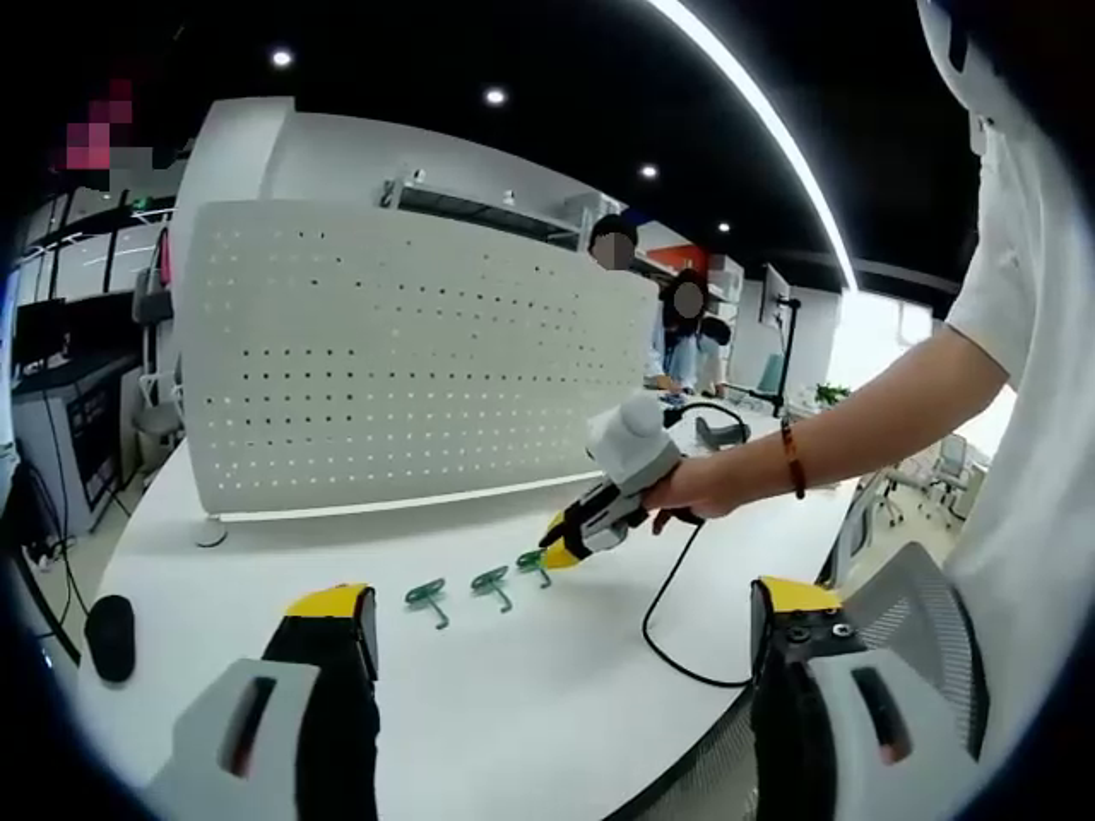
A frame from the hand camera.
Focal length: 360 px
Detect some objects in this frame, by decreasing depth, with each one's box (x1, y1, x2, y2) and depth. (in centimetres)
- green potted plant: [814, 383, 850, 407]; 310.2 cm
- black monitor: [758, 263, 790, 332]; 181.3 cm
- green metal hook: [517, 549, 553, 588]; 37.7 cm
- white pegboard: [176, 200, 657, 515]; 34.4 cm
- green metal hook: [471, 566, 513, 614]; 33.3 cm
- green metal hook: [405, 578, 450, 629]; 29.3 cm

